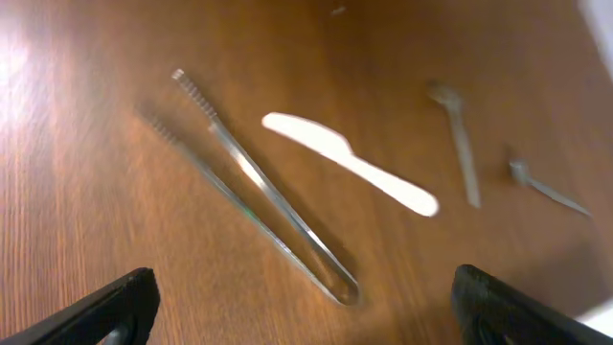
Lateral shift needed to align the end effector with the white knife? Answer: 0.038 metres right
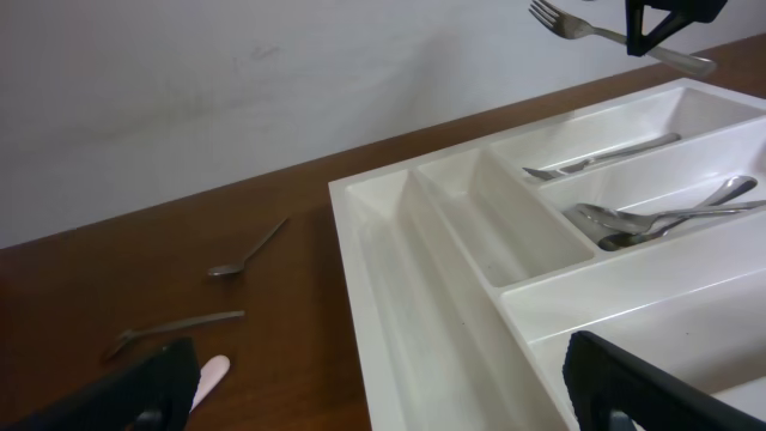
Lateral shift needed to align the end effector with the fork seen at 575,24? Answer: 0.185 metres right
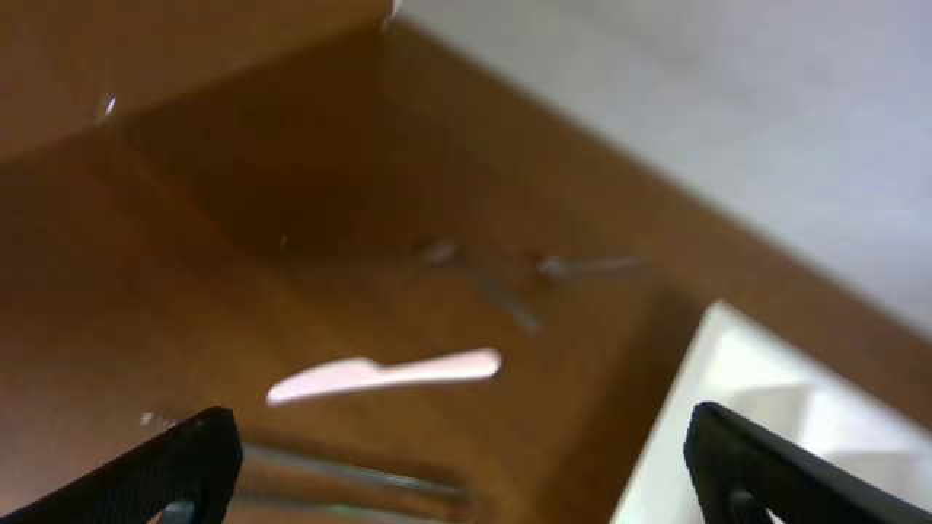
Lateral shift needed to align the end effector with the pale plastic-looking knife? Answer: 0.062 metres left
